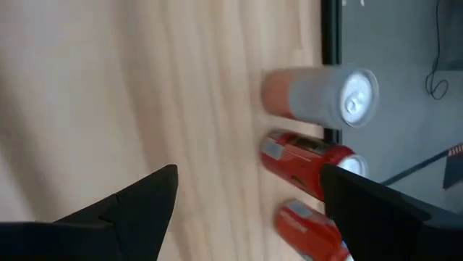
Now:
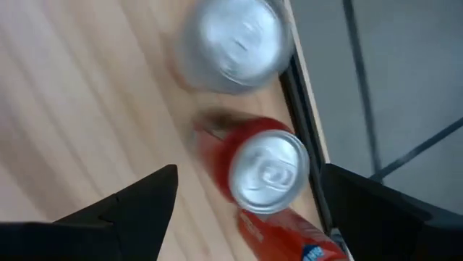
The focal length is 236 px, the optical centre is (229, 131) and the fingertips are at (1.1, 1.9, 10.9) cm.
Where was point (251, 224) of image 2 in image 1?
[291, 219]
